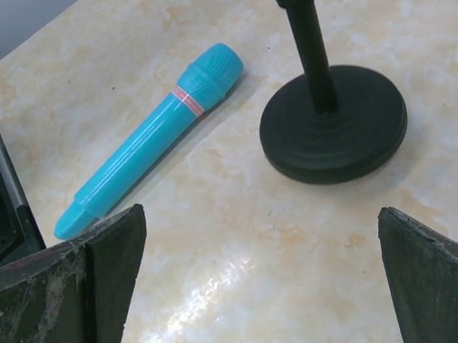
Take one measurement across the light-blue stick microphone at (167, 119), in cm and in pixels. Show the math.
Actual size ≈ 23.3 cm
Edge pixels: (54, 233), (234, 53)
Size in the image = √((234 − 54)² + (233 − 53)²) = 255 px
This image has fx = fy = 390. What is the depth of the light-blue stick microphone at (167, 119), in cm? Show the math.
Distance from the camera = focal length × actual size ÷ size in the image = 390 × 23.3 ÷ 255 = 35.6 cm
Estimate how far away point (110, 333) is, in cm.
11.5
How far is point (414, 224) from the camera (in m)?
0.120
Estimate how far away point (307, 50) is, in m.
0.240
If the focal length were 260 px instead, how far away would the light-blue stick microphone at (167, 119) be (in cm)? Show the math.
Distance from the camera = focal length × actual size ÷ size in the image = 260 × 23.3 ÷ 255 = 23.8 cm
